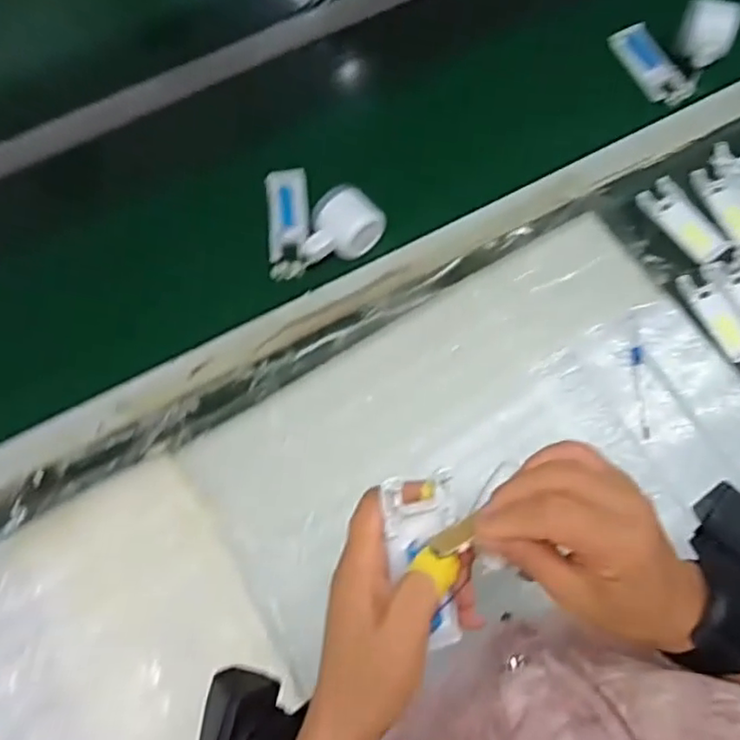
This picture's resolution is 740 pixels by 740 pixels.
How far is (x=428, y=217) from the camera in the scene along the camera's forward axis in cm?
86.4

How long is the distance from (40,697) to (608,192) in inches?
28.27

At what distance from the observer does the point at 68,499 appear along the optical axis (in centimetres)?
63.9

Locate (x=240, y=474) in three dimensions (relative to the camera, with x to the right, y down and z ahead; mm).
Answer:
(-115, 98, 605)

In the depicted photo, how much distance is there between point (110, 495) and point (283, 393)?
0.18m

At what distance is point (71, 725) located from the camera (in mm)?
562

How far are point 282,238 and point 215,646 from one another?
1.316 feet

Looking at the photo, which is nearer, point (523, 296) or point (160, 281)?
point (523, 296)

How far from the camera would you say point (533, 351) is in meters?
0.60

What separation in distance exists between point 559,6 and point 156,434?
0.70 m

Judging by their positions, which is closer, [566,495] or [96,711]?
[566,495]

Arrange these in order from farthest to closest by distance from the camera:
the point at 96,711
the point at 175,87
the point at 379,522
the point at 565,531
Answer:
1. the point at 175,87
2. the point at 96,711
3. the point at 379,522
4. the point at 565,531

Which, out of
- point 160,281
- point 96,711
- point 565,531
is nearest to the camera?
point 565,531

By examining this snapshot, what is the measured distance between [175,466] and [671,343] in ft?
1.64

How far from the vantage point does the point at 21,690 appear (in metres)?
0.58

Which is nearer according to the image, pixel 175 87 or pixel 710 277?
pixel 710 277

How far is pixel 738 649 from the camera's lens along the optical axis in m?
0.28

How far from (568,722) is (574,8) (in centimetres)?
79.6

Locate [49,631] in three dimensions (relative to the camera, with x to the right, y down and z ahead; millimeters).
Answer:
(-270, 227, 588)

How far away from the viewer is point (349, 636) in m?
0.30

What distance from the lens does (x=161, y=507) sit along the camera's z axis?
0.60 m

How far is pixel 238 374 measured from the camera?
2.115ft

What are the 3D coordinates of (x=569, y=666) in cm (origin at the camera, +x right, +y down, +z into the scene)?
(10.5, 15.4, 30.7)
